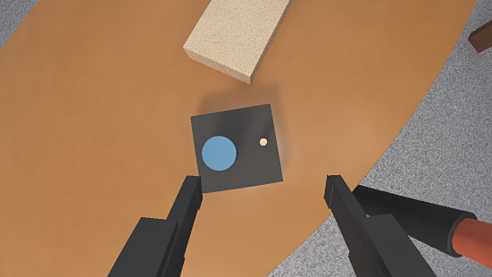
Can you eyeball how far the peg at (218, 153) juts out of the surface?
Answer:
41 mm
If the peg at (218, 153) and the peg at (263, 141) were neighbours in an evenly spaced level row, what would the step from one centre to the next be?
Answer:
56 mm
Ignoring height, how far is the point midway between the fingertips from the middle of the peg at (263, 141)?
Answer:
41 mm
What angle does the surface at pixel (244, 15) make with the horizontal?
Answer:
0°
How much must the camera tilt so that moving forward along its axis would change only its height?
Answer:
4°
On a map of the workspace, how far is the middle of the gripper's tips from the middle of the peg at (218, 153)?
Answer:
56 mm
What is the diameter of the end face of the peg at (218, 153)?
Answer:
42 mm
